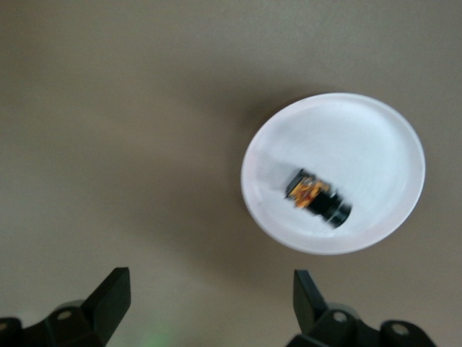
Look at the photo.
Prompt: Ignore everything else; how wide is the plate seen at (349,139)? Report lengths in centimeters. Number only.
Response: 18.4

